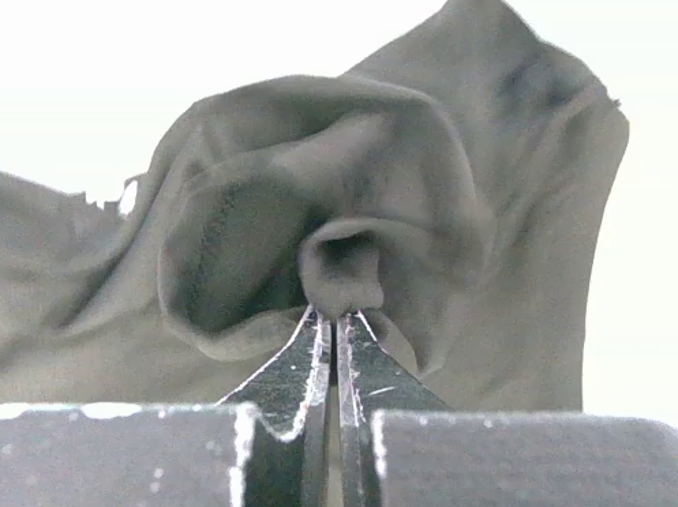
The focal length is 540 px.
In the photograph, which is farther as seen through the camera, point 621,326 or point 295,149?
point 621,326

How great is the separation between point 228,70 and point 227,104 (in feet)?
0.199

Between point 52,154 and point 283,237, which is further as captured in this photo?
point 52,154

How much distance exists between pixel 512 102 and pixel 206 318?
0.148 meters

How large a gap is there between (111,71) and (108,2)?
0.032 metres

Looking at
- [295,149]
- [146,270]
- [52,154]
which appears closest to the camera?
[295,149]

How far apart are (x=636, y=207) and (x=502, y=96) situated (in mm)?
80

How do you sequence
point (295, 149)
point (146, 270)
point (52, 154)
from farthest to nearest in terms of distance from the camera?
point (52, 154) > point (146, 270) > point (295, 149)

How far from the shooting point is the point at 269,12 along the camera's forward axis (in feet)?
0.786

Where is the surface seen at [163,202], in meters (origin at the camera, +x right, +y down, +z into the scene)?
(-0.072, -0.021, 0.219)

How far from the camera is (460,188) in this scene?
0.187 m

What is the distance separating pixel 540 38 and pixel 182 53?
0.517ft

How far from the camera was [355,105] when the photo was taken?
0.611ft

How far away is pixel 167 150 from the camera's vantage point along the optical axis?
0.209 m

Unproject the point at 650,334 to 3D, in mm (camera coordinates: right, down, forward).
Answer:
(139, 36, 237)

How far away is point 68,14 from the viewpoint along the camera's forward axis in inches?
9.70

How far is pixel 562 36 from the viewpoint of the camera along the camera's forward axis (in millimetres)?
231

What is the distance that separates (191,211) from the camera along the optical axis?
0.177 m

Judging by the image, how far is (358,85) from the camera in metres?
0.185

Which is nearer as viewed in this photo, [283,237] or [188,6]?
[283,237]

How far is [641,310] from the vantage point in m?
0.237

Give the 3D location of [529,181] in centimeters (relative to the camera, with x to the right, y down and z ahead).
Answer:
(7.8, -2.9, 21.9)

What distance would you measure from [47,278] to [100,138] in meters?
0.069
